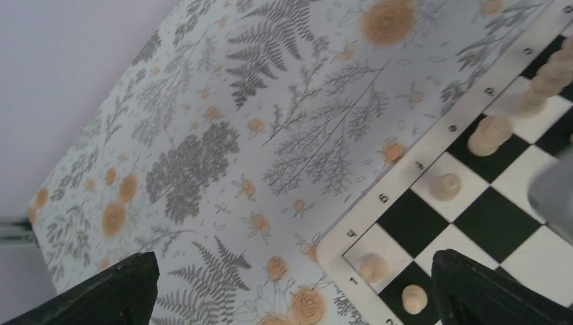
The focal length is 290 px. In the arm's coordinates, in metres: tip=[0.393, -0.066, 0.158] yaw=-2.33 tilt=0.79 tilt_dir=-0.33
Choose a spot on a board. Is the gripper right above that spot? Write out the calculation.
Board: pixel (401, 225)
Spot straight below the gripper: (368, 251)
Offset right in the picture ~ 0.025 m
Offset up in the picture ~ 0.018 m
Picture right, in the arm's axes = (cos(yaw), sin(yaw)) = (cos(-2.33), sin(-2.33)) = (-0.688, -0.725)
Picture up, in the arm's axes = (-sin(yaw), cos(yaw)) = (0.725, -0.688)
Move = offset right * picture right + offset up * picture up = 0.025 * (-0.688, -0.725) + 0.018 * (0.725, -0.688) = (-0.004, -0.031) m
New position = tip + move = (0.393, -0.066) + (-0.004, -0.031) = (0.389, -0.097) m
Length of the move = sqrt((-0.004)**2 + (-0.031)**2) = 0.031 m
Lined up (within 0.02 m)? 0.031 >= 0.02, so no
